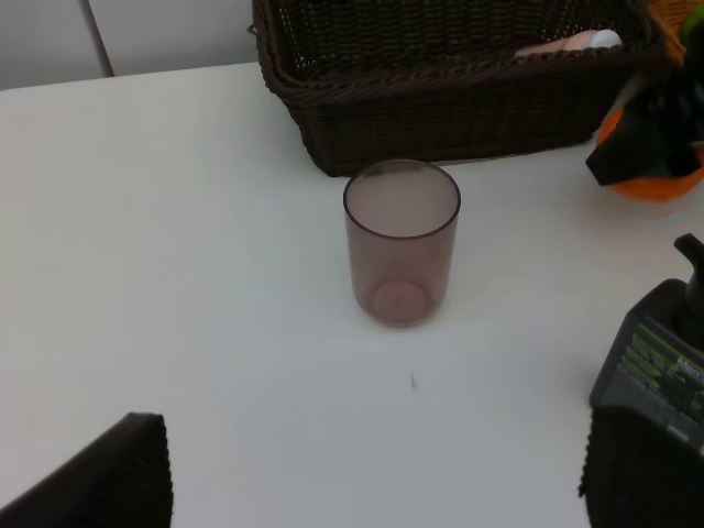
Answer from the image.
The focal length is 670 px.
Operator: To avoid crossing, the arm entering from the image's left edge should take which object, the cup or the white cap seen at (605, 39)?
Robot: The cup.
Operator: Tallying items from right to left across the image, does the cup get tallied before the white cap seen at (605, 39)?
Robot: No.
